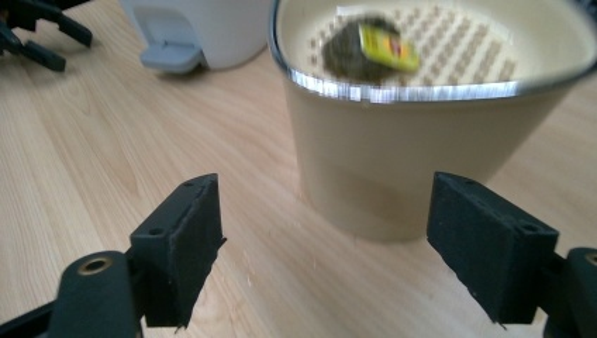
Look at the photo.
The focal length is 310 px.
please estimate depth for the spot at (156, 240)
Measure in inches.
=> 2.5 in
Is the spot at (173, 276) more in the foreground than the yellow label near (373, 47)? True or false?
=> true
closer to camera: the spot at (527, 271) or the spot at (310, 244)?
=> the spot at (527, 271)
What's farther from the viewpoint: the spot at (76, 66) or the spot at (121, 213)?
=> the spot at (76, 66)
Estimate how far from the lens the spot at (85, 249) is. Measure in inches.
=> 9.1 in
